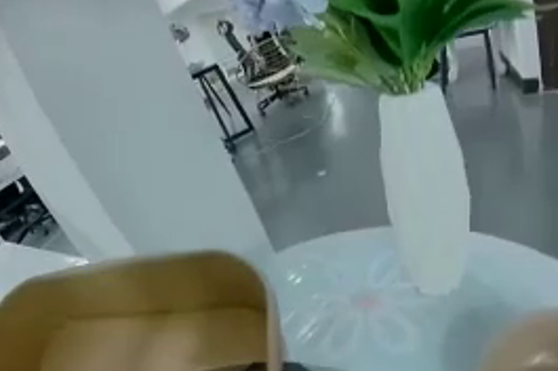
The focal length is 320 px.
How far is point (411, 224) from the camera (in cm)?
27.7
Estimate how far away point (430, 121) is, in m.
0.22
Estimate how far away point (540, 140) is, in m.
1.19
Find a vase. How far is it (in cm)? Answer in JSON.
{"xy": [422, 150], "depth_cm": 23.2}
